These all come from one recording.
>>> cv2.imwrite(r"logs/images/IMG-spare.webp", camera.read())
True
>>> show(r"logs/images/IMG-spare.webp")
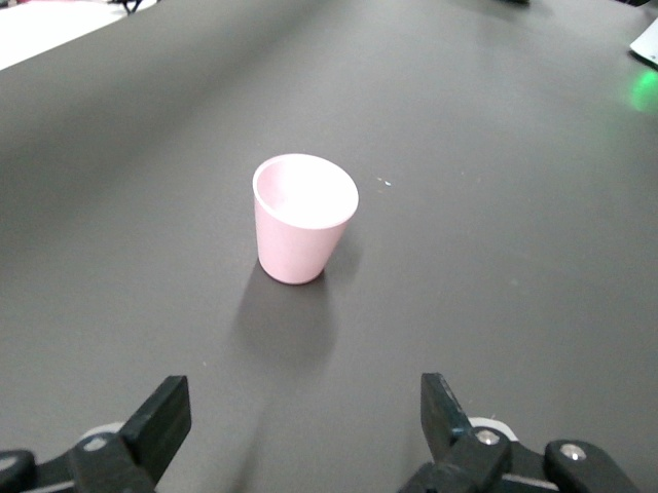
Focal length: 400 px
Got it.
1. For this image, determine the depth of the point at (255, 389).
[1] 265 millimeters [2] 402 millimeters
1
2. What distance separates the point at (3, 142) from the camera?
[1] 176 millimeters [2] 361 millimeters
2
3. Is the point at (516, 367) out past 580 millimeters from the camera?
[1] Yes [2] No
2
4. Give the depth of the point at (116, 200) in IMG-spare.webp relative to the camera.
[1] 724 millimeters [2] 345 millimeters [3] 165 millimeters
2
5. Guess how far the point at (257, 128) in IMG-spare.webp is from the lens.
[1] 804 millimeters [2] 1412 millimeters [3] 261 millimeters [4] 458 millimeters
4
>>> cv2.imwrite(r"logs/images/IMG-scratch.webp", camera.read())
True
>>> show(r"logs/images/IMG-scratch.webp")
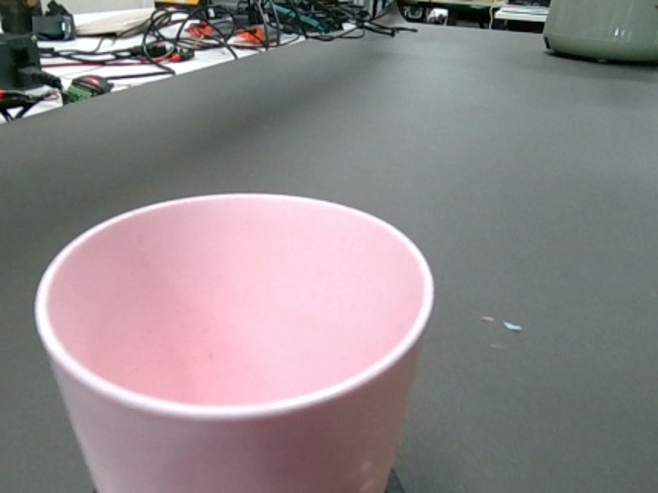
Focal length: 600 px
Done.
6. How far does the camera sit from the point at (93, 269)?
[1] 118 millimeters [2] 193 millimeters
1
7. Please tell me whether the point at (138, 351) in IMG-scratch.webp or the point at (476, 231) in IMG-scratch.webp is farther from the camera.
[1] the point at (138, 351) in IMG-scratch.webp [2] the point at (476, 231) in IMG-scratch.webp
2
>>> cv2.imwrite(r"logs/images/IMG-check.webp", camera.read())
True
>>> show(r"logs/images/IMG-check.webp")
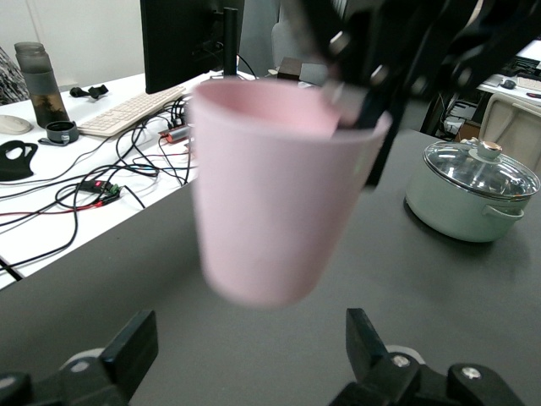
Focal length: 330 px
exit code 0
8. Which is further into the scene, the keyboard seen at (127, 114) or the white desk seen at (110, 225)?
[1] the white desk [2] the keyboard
2
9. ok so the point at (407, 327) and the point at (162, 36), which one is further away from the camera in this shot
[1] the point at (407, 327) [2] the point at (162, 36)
2
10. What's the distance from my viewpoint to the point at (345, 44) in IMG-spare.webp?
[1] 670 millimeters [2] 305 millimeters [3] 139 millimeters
1
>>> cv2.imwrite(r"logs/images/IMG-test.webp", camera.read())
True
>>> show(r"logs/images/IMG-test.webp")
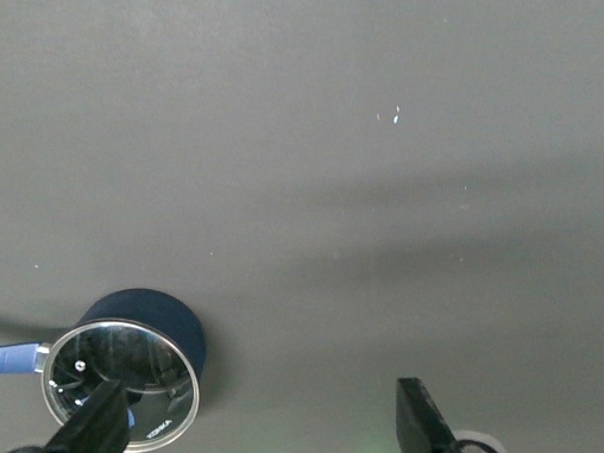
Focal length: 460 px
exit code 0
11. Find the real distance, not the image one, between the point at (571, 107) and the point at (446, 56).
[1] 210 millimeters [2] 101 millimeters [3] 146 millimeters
3
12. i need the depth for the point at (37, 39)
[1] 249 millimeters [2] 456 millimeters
2
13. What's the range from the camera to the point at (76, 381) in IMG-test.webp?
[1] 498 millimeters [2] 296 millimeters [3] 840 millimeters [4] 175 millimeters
1
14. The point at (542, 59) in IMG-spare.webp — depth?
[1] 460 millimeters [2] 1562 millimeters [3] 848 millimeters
3
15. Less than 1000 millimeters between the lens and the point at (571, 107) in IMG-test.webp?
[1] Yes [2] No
1
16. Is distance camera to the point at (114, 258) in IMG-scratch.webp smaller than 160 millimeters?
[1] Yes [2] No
1
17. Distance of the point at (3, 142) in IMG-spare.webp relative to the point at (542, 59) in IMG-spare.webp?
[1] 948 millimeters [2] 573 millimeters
1
